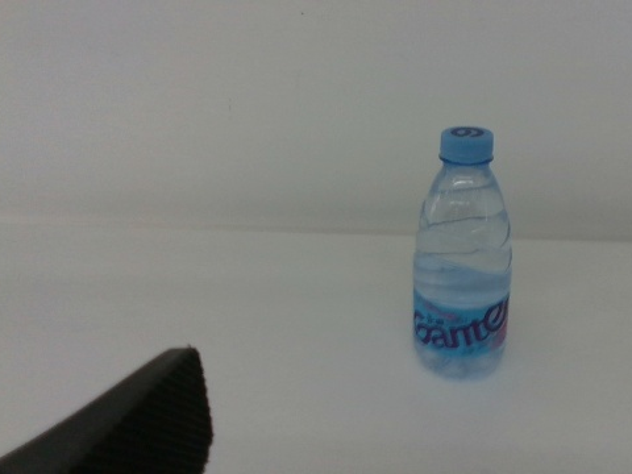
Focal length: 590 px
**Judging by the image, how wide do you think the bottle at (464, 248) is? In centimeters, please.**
Looks like 5.8 cm.

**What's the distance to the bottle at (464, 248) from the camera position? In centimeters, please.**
Approximately 34.9 cm.

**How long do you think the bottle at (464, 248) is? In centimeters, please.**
Somewhere around 16.2 cm.

